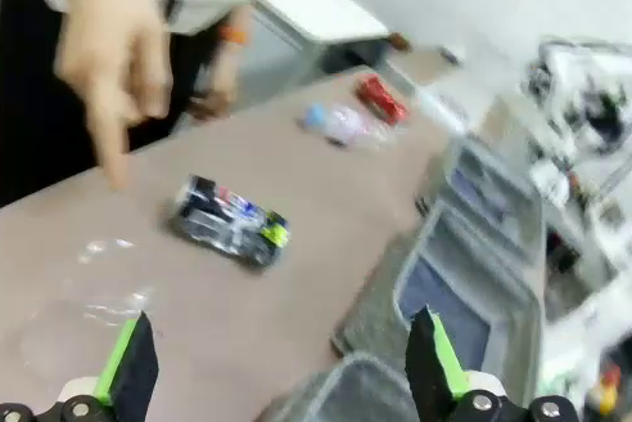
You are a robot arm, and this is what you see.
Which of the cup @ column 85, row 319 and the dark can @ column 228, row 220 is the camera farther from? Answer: dark can
